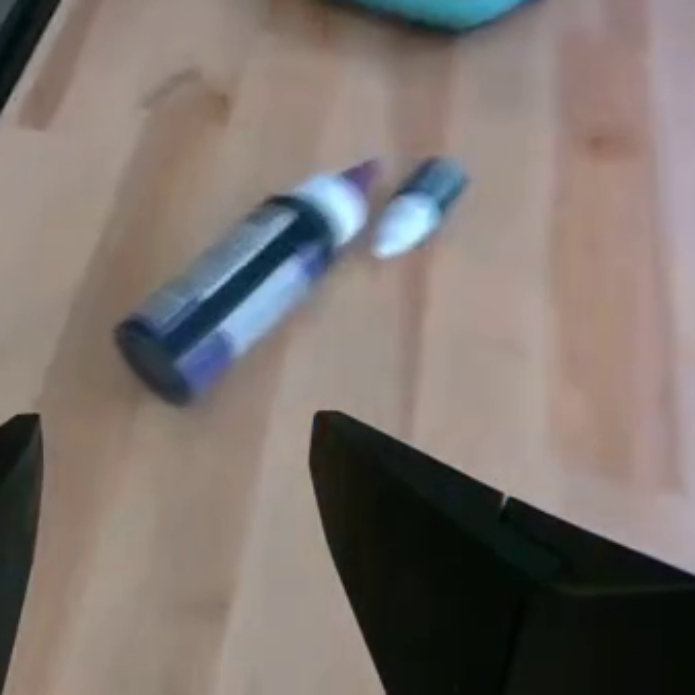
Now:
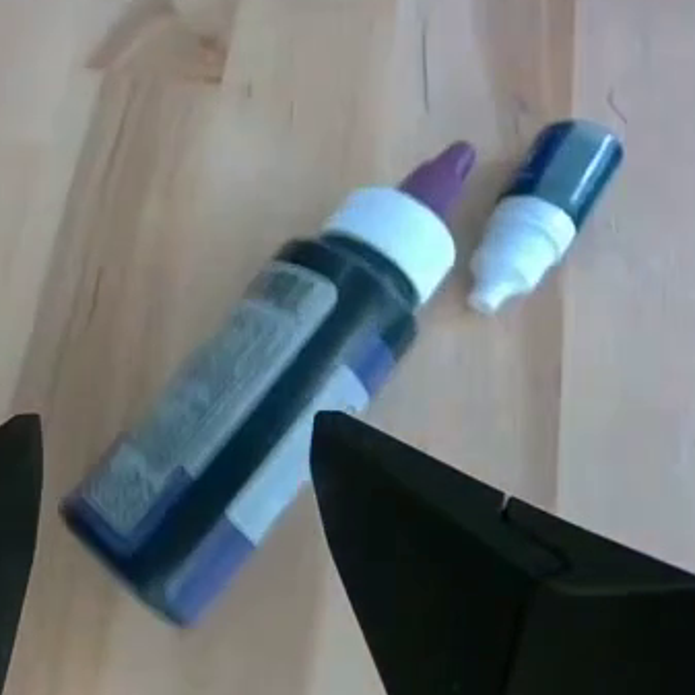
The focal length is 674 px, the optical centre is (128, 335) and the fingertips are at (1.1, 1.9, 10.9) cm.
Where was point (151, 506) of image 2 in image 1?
[179, 312]
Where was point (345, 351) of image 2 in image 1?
[299, 251]
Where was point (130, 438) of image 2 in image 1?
[167, 285]
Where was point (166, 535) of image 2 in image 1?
[186, 327]
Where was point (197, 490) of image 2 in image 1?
[206, 308]
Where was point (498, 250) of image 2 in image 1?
[392, 223]
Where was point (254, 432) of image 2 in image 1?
[242, 282]
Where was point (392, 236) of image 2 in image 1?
[331, 196]
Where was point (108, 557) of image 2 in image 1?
[150, 342]
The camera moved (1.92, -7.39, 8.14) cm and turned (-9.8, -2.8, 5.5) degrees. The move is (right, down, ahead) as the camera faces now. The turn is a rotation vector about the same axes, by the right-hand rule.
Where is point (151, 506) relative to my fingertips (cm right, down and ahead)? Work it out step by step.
Same point in image 1: (179, 312)
Lens distortion: small
Corrected for the turn = (179, 312) rotated by (9.8, 2.8, -5.5) degrees = (206, 188)
Shift in y = 188 − 506 = -318 px
Pixels from centre = 188 − 335 = -147 px
Depth = (focal length × move down − pixels from centre × move ahead) ÷ shift = (674 × (-7.39) − (-147) × 8.14) ÷ (-318) = (-4980.86 − (-1196.58)) ÷ (-318) = -3784.28 ÷ (-318) = 11.9 cm
Right of the camera = (x − centre x) × depth ÷ focal length = (151 − 128) × 11.9 ÷ 674 = 0.4 cm
Down from the camera = (y − centre y) × depth ÷ focal length = (506 − 335) × 11.9 ÷ 674 = 3.0 cm
Offset = (right, down, depth) − fingertips = (0.4, 3.0, 11.9) − (1.1, 1.9, 10.9) = (-0.7, 1.1, 1.0) cm
If I closed now, would that point be between the fingertips? maybe
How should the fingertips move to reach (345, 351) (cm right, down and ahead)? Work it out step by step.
Same point in image 1: (299, 251)
Lens distortion: small
Corrected for the turn = (299, 251) rotated by (9.8, 2.8, -5.5) degrees = (327, 109)
Shift in y = 109 − 351 = -242 px
Pixels from centre = 109 − 335 = -226 px
Depth = (focal length × move down − pixels from centre × move ahead) ÷ shift = (674 × (-7.39) − (-226) × 8.14) ÷ (-242) = (-4980.86 − (-1839.64)) ÷ (-242) = -3141.22 ÷ (-242) = 13.0 cm
Right of the camera = (x − centre x) × depth ÷ focal length = (345 − 128) × 13.0 ÷ 674 = 4.2 cm
Down from the camera = (y − centre y) × depth ÷ focal length = (351 − 335) × 13.0 ÷ 674 = 0.3 cm
Offset = (right, down, depth) − fingertips = (4.2, 0.3, 13.0) − (1.1, 1.9, 10.9) = (3.1, -1.6, 2.1) cm
If I closed now, would that point be between the fingertips? no
